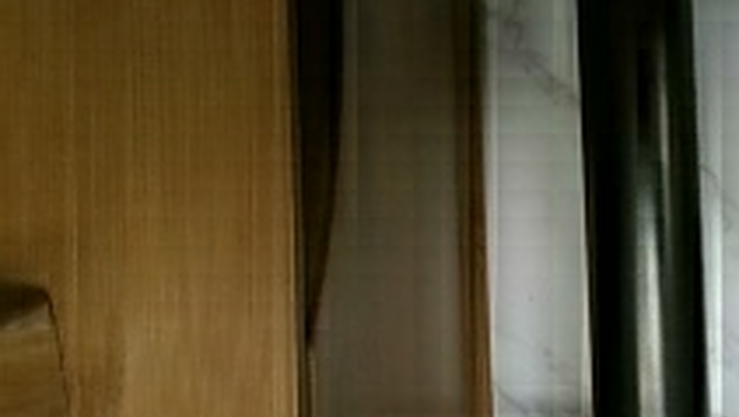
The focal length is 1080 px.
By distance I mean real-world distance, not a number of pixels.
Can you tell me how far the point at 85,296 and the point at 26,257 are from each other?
1.2cm

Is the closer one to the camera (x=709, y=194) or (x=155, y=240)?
(x=155, y=240)

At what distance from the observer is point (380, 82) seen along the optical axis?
20.6 centimetres

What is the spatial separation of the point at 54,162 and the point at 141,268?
2.2 centimetres

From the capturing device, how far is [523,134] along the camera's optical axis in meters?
0.28

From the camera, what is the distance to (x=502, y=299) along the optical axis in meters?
0.28

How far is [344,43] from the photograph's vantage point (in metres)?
0.19

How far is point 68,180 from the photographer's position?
0.571 ft

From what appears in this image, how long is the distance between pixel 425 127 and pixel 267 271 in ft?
0.27

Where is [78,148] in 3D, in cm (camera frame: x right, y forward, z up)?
(-4.4, 17.3, 0.9)

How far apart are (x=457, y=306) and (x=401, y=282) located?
43 mm

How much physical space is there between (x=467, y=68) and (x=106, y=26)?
0.12 m

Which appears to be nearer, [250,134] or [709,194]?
[250,134]

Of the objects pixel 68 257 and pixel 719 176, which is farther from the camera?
pixel 719 176

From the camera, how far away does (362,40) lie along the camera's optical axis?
0.641ft

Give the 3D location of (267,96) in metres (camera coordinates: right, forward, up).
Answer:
(-0.015, 0.163, 0.017)

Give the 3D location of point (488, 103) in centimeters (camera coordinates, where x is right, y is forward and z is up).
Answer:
(3.1, 28.3, 2.8)

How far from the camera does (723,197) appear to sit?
0.26 metres

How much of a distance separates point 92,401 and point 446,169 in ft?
0.34

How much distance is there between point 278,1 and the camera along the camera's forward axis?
16.3 cm

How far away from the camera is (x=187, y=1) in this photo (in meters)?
0.17
